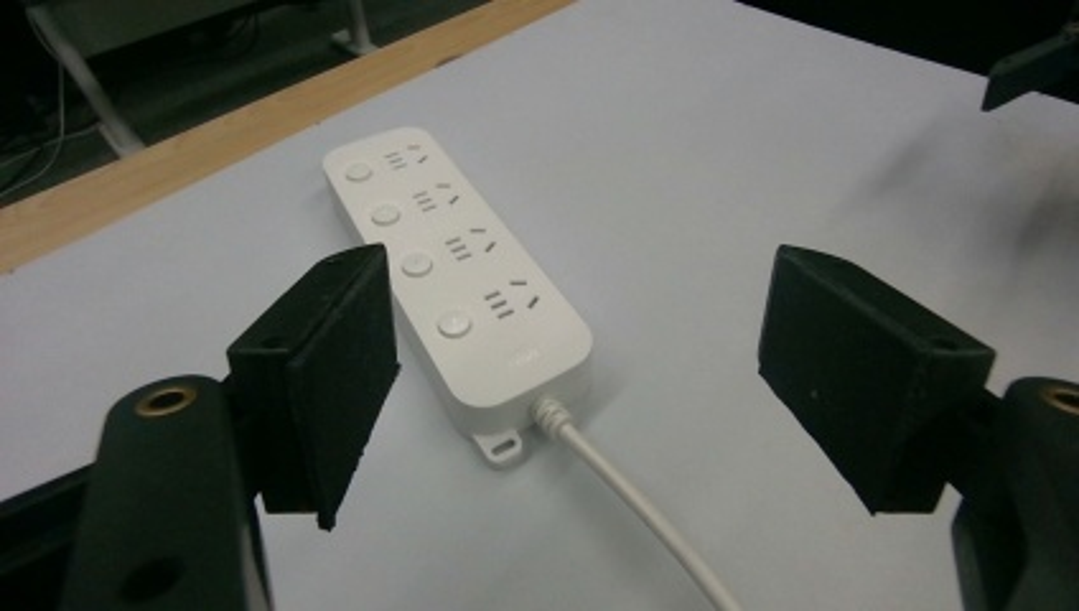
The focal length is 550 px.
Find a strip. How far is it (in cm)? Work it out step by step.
Pixel: (461, 283)
Endpoints: (406, 315), (526, 253)
Apparent size = √((526 − 406)² + (315 − 253)²) = 135 px
Real size ≈ 6.6 cm
Depth = focal length × real size / apparent size = 550 × 6.6 / 135 = 26.9 cm
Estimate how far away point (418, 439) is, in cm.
24.8
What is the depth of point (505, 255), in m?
0.275
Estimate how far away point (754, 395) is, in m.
0.261
